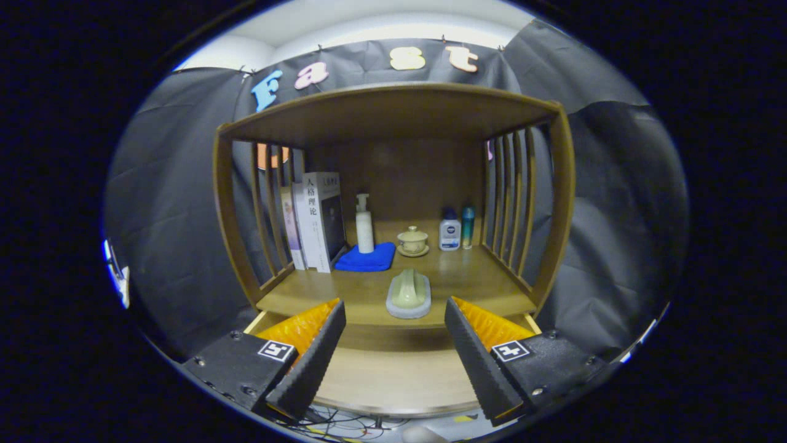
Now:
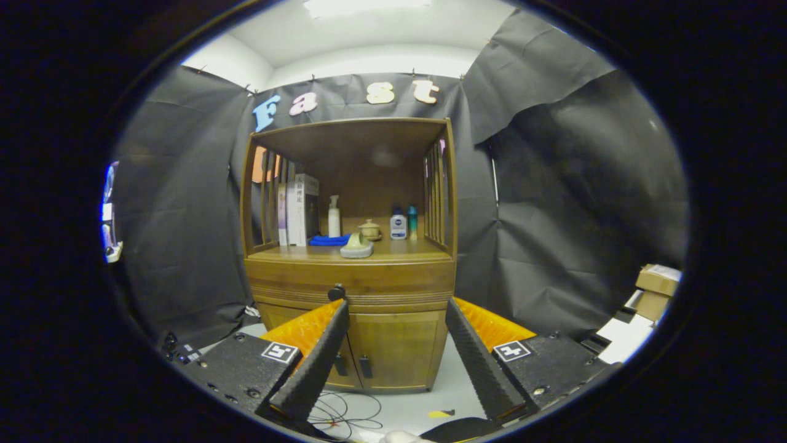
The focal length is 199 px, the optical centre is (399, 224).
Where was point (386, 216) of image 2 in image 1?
[434, 220]
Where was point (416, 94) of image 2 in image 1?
[452, 60]
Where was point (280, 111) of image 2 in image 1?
[283, 86]
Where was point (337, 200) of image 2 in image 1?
[367, 201]
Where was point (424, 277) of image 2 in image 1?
hidden
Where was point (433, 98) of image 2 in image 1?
[473, 66]
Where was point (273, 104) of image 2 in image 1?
[274, 80]
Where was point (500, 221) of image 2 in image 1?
hidden
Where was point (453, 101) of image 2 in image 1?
[496, 72]
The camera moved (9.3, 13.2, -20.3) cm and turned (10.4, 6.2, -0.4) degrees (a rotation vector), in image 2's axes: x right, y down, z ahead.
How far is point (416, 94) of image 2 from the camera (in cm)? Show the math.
Match in image 1: (452, 60)
Lens distortion: too large to triangulate
Estimated depth ≈ 107.1 cm
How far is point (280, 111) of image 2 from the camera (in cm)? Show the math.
Match in image 1: (283, 86)
Lens distortion: too large to triangulate
Estimated depth ≈ 103.7 cm
